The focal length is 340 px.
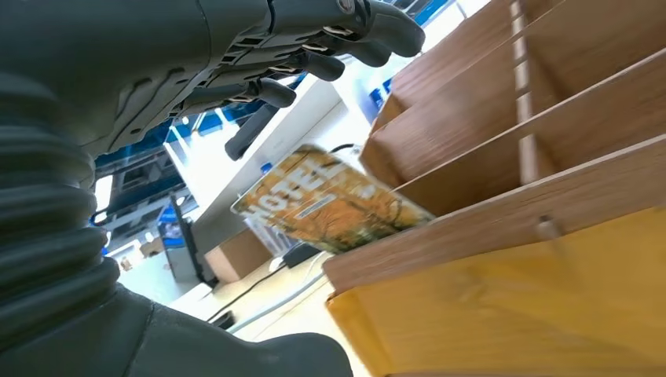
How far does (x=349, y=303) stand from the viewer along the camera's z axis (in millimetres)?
144

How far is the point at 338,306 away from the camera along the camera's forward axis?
0.145 metres

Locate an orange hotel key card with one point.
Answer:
(330,209)

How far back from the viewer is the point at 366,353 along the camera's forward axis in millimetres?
147
